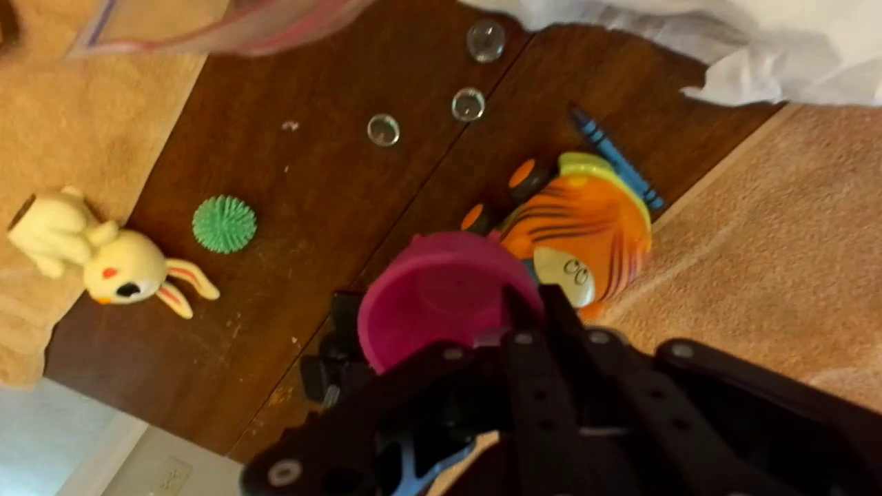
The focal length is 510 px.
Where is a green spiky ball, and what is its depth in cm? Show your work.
Position in the image: (224, 223)
Edges: (202, 203), (245, 246)
Span in pixels = sqrt((245 - 202)^2 + (246 - 203)^2) = 61 px
True span: about 3.9 cm
Distance = focal length * true span / span in pixels = 510 * 3.9 / 61 = 32.6 cm
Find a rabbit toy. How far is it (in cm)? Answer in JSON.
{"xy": [114, 258], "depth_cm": 35.2}
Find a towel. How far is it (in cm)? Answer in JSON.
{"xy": [82, 123], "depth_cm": 32.8}
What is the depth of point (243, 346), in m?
0.453
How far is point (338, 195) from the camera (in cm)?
34.5
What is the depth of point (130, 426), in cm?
172.4
